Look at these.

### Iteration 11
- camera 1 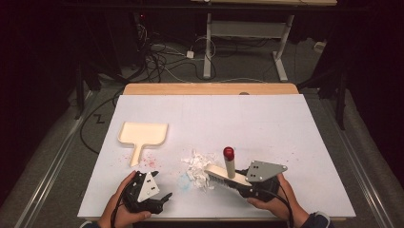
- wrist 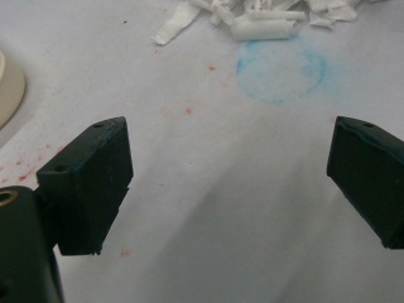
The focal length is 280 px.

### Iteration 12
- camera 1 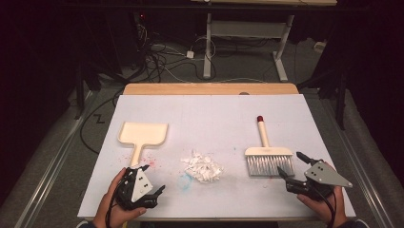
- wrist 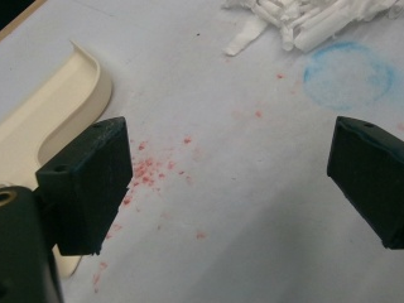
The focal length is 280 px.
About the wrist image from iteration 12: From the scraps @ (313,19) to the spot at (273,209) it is 5 inches.
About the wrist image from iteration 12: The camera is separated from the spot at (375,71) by 6 inches.
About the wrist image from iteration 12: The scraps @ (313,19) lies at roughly 7 inches from the camera.
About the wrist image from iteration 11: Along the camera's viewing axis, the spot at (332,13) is 6 inches out.
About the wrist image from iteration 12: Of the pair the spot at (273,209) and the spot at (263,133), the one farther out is the spot at (263,133).
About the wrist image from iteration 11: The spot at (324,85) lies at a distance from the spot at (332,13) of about 2 inches.
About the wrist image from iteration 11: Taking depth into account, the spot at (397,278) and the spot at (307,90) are 3 inches apart.
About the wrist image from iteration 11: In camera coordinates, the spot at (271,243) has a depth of 4 inches.
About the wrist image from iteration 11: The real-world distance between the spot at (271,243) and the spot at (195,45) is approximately 5 inches.
